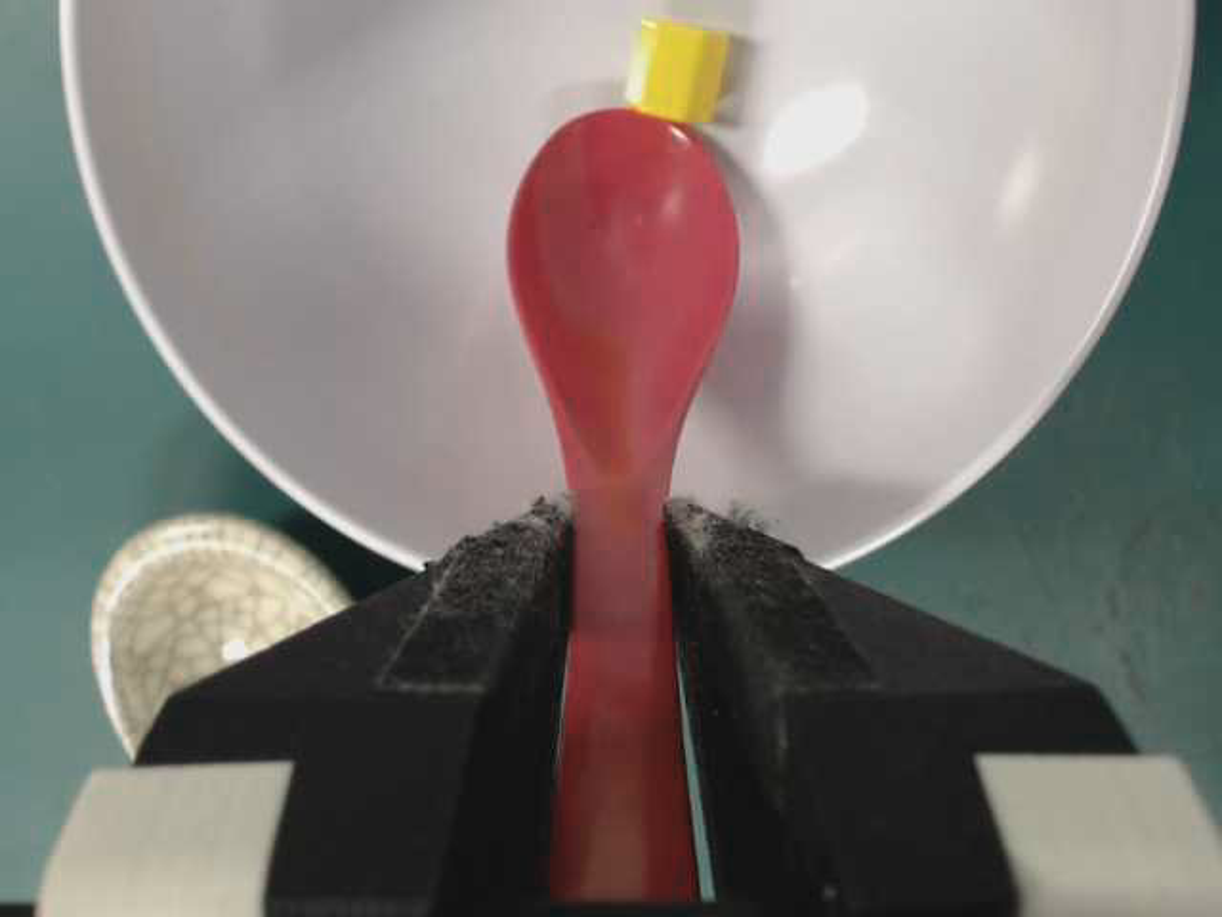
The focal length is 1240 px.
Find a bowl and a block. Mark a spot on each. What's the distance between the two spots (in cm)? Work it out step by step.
Bowl: pixel (289, 228), depth ≈ 21.8 cm
Block: pixel (680, 67), depth ≈ 21.3 cm
Offset across the image ≈ 7.3 cm
Depth offset = 21.8 − 21.3 = 0.5 cm
Distance = √(offset across the image² + depth offset²) = √(7.3² + 0.5²) = 7.3 cm
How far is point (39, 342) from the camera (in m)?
0.289
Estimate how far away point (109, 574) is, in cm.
26.1
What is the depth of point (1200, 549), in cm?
24.1
